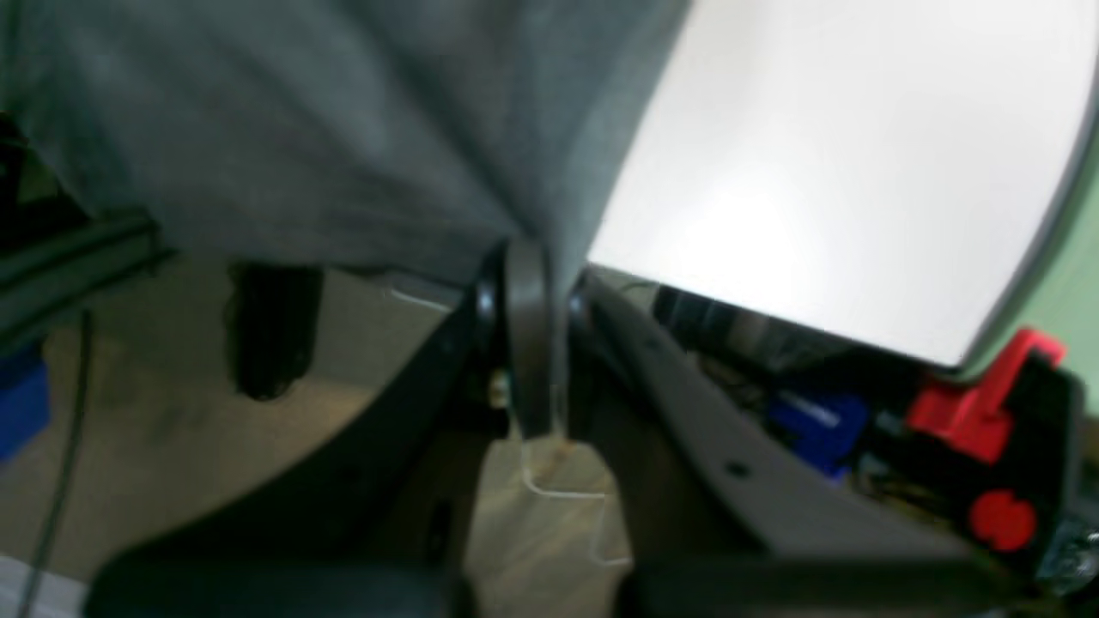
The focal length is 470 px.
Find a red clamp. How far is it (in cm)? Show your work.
Pixel: (987, 412)
Edges: (947, 444), (1019, 330)
Apparent size = √((1019 - 947)² + (444 - 330)²) = 135 px
Physical size ≈ 5.4 cm
Distance from the camera = focal length · physical size / apparent size = 470 · 5.4 / 135 = 18.8 cm
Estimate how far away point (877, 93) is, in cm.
14.2
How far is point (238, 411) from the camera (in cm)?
87.9
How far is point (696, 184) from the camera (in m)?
0.141
